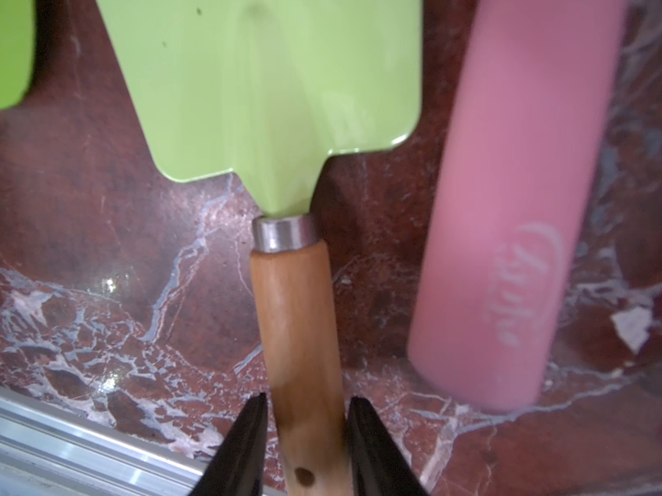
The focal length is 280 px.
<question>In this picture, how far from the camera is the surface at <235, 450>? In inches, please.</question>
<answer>2.6 inches</answer>
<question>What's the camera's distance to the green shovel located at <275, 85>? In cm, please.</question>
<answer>6.8 centimeters</answer>
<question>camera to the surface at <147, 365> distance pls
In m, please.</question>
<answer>0.119 meters</answer>
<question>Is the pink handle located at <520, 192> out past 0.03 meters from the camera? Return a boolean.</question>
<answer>true</answer>
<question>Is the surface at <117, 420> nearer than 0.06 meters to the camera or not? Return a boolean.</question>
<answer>false</answer>
